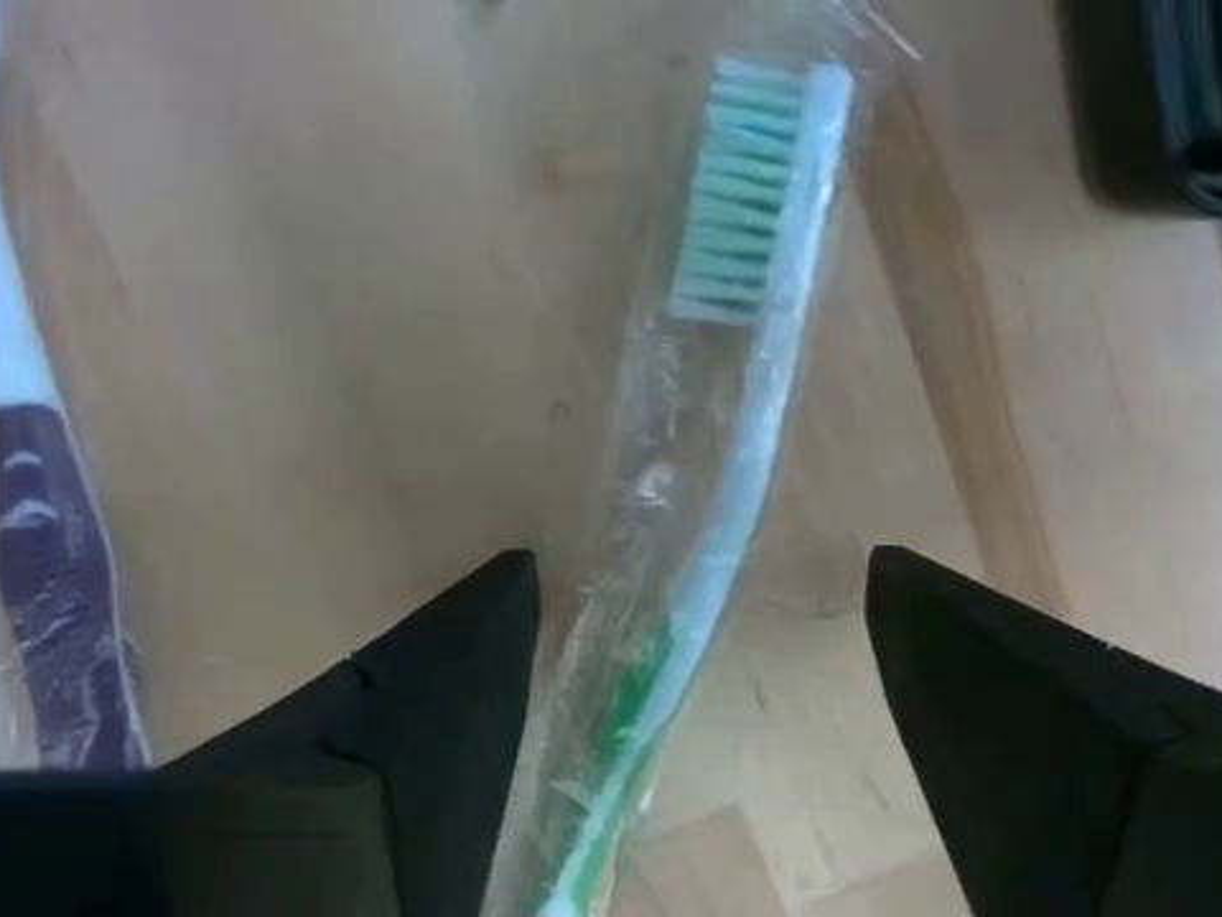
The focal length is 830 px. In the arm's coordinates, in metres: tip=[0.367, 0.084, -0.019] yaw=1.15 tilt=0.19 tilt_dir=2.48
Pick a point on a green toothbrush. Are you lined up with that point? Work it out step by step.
Green toothbrush: at (744, 469)
Where the gripper would land: (717, 590)
Error right in the image ≈ 0.002 m
Error up in the image ≈ 0.017 m
Image right, in the arm's axes = (cos(yaw), sin(yaw)) = (cos(1.15), sin(1.15)) = (0.408, 0.913)
Image up, in the arm's axes = (-sin(yaw), cos(yaw)) = (-0.913, 0.408)
Move = error right × image right + error up × image up = 0.002 × (0.408, 0.913) + 0.017 × (-0.913, 0.408) = (-0.015, 0.009) m
New position = tip + move = (0.367, 0.084) + (-0.015, 0.009) = (0.352, 0.093) m
Length of the move = √((-0.015)² + 0.009²) = 0.017 m
Lined up (within 0.02 m)? 0.017 < 0.02, so yes
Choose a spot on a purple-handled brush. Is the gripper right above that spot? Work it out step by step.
Purple-handled brush: at (34, 510)
Where the gripper would land: (717, 590)
Error right in the image ≈ -0.085 m
Error up in the image ≈ 0.012 m
Image right, in the arm's axes = (cos(yaw), sin(yaw)) = (cos(1.15), sin(1.15)) = (0.408, 0.913)
Image up, in the arm's axes = (-sin(yaw), cos(yaw)) = (-0.913, 0.408)
Move = error right × image right + error up × image up = -0.085 × (0.408, 0.913) + 0.012 × (-0.913, 0.408) = (-0.046, -0.073) m
New position = tip + move = (0.367, 0.084) + (-0.046, -0.073) = (0.321, 0.011) m
Length of the move = √((-0.046)² + (-0.073)²) = 0.086 m
Lined up (within 0.02 m)? 0.086 ≥ 0.02, so no
